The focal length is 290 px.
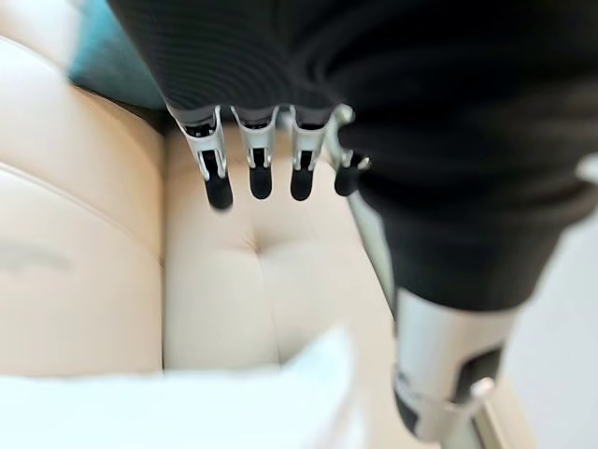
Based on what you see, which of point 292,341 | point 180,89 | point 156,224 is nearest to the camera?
point 180,89

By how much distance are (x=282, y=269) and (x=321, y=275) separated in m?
0.070

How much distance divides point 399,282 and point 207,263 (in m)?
0.464

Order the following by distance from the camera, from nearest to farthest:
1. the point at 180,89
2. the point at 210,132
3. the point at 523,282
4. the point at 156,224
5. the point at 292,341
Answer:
the point at 523,282
the point at 180,89
the point at 210,132
the point at 292,341
the point at 156,224

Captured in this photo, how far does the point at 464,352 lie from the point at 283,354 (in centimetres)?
39.7

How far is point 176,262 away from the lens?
0.494 metres

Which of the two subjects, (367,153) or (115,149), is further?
(115,149)

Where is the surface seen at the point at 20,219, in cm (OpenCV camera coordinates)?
(-30.1, -2.4, 30.8)

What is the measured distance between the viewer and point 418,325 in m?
0.076

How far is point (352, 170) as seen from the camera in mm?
207

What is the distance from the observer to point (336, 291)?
50.2cm

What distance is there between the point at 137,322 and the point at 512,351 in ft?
2.198

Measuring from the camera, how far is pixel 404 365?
0.282 feet

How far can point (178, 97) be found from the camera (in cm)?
9.0

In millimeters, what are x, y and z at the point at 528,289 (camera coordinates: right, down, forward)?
(47, 10, 61)

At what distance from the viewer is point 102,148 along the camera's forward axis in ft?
1.515

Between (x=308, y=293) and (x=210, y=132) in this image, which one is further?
(x=308, y=293)

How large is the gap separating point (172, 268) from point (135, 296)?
0.244ft

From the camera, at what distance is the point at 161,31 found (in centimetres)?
6.4

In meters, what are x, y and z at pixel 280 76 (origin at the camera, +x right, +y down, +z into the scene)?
(-0.006, -0.041, 0.072)

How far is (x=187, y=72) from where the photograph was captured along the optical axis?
0.251 ft

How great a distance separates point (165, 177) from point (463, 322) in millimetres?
621

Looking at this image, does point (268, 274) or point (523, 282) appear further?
point (268, 274)
